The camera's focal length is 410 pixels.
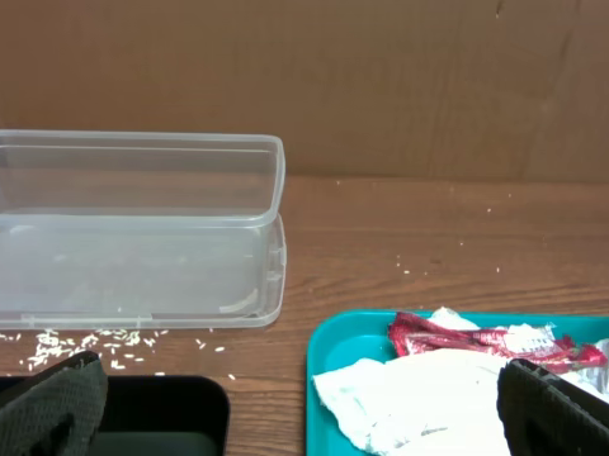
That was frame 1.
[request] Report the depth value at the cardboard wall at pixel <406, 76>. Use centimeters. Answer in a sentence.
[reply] Seen from the camera, the cardboard wall at pixel <406, 76> lies at a depth of 53.5 cm.
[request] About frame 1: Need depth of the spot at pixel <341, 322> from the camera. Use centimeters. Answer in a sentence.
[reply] The distance from the camera to the spot at pixel <341, 322> comes out to 32.1 cm.
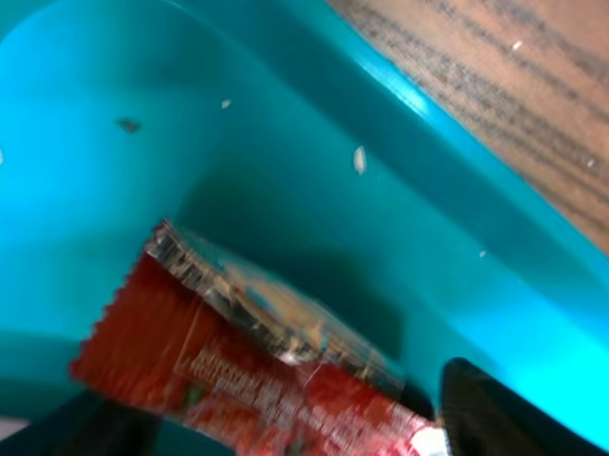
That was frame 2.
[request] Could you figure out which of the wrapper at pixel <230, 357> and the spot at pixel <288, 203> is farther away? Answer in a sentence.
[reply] Of the wrapper at pixel <230, 357> and the spot at pixel <288, 203>, the more remote from the camera is the spot at pixel <288, 203>.
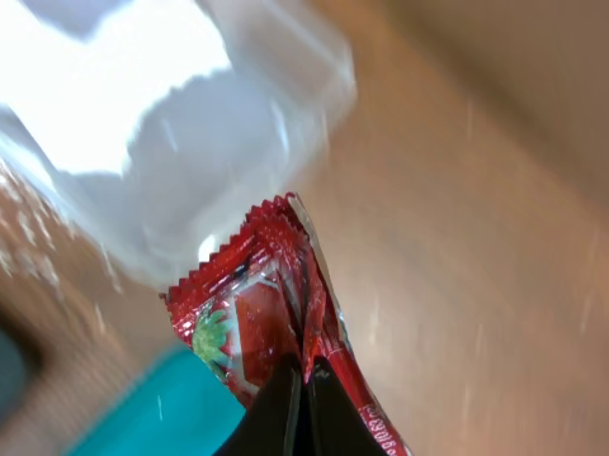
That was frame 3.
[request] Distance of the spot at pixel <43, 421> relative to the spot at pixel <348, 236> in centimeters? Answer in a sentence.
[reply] The spot at pixel <348, 236> and the spot at pixel <43, 421> are 25.6 cm apart.
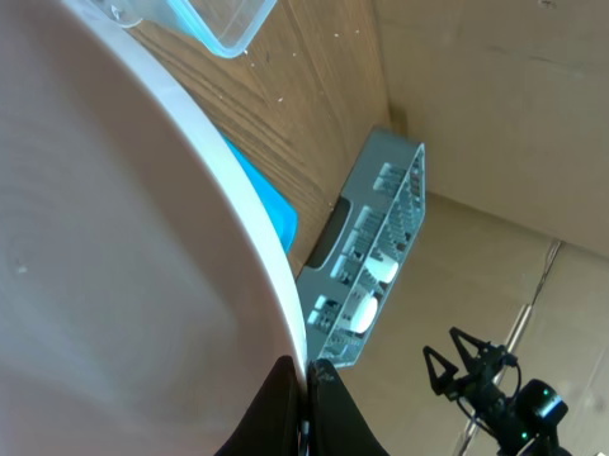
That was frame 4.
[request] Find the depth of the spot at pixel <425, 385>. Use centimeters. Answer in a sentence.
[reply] The z-distance from the camera to the spot at pixel <425, 385> is 114.0 cm.
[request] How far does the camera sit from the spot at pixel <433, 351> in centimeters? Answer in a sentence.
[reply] The depth of the spot at pixel <433, 351> is 79.6 cm.
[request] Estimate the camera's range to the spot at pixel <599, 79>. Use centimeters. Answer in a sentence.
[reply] The camera sees the spot at pixel <599, 79> at a depth of 52.6 cm.
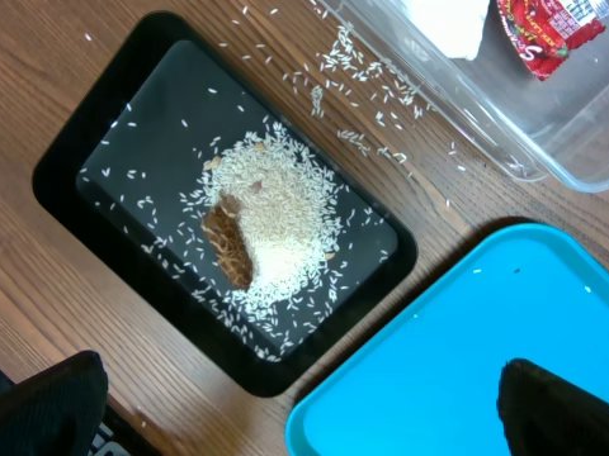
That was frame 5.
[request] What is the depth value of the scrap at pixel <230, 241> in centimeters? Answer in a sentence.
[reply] The estimated depth of the scrap at pixel <230, 241> from the camera is 33.2 cm.
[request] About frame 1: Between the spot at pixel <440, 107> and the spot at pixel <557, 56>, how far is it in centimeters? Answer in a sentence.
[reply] Going straight from the spot at pixel <557, 56> to the spot at pixel <440, 107> covers 15.6 cm.
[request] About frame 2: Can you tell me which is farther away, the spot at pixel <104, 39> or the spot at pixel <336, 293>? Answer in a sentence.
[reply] Comparing how far the spot at pixel <104, 39> and the spot at pixel <336, 293> are from the camera, the farther is the spot at pixel <336, 293>.
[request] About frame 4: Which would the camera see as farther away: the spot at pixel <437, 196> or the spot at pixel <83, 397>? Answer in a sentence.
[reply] Of the two, the spot at pixel <437, 196> and the spot at pixel <83, 397>, the farther is the spot at pixel <437, 196>.
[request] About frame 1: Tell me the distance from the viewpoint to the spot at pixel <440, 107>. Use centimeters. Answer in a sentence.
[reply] Seen from the camera, the spot at pixel <440, 107> lies at a depth of 55.7 cm.
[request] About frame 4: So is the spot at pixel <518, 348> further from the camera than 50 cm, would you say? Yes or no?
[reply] yes
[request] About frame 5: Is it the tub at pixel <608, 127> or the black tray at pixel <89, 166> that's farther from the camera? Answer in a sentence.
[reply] Out of the tub at pixel <608, 127> and the black tray at pixel <89, 166>, the one further from the camera is the black tray.
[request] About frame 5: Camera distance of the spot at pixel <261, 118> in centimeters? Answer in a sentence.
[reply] The distance from the camera to the spot at pixel <261, 118> comes out to 33.1 cm.
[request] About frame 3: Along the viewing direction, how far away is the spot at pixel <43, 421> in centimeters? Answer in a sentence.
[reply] The estimated depth of the spot at pixel <43, 421> from the camera is 27.6 cm.
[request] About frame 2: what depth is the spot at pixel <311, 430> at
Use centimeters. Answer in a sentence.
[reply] By my estimate, the spot at pixel <311, 430> is 8.4 cm from the camera.
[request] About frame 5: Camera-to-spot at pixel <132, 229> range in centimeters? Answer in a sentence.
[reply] From the lens, the spot at pixel <132, 229> is about 36.2 cm away.
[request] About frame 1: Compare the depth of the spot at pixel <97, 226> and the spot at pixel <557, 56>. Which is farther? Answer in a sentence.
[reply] When the spot at pixel <97, 226> and the spot at pixel <557, 56> are compared by camera distance, the farther is the spot at pixel <557, 56>.
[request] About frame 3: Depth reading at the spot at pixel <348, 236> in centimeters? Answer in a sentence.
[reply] The spot at pixel <348, 236> has a depth from the camera of 34.5 cm.
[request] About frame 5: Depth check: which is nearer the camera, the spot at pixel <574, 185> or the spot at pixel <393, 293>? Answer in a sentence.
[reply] Of the two, the spot at pixel <574, 185> and the spot at pixel <393, 293>, the one nearest the camera is the spot at pixel <574, 185>.
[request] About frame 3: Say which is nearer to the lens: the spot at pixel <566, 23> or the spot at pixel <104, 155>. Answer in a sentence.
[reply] Of the spot at pixel <104, 155> and the spot at pixel <566, 23>, the one nearer the lens is the spot at pixel <104, 155>.
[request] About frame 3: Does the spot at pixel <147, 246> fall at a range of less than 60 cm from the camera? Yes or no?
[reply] yes
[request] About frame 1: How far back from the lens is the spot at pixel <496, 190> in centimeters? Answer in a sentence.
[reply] The spot at pixel <496, 190> is at a depth of 58.7 cm.
